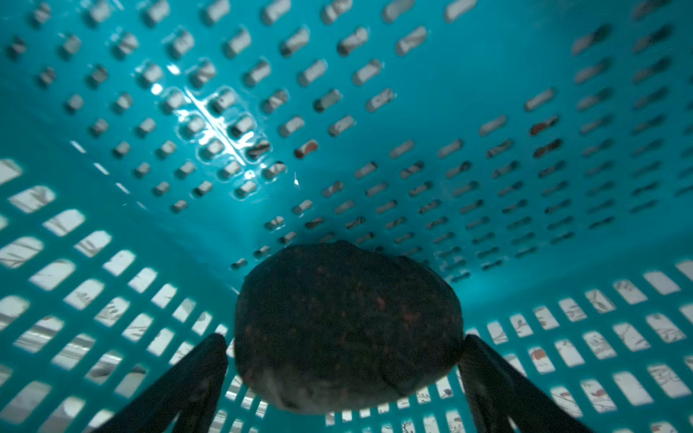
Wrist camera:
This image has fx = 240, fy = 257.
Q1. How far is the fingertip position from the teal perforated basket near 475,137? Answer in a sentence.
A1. The Euclidean distance from the gripper fingertips to the teal perforated basket near 475,137 is 92 millimeters.

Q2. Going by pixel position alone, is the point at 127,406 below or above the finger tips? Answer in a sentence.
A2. The point at 127,406 appears below the finger tips in the picture.

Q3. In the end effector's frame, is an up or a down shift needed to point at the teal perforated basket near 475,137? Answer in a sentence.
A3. In the tool frame, pointing straight at the teal perforated basket near 475,137 requires the gripper to move up.

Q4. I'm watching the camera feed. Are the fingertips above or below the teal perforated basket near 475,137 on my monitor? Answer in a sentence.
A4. In the image, the fingertips are below the teal perforated basket near 475,137.

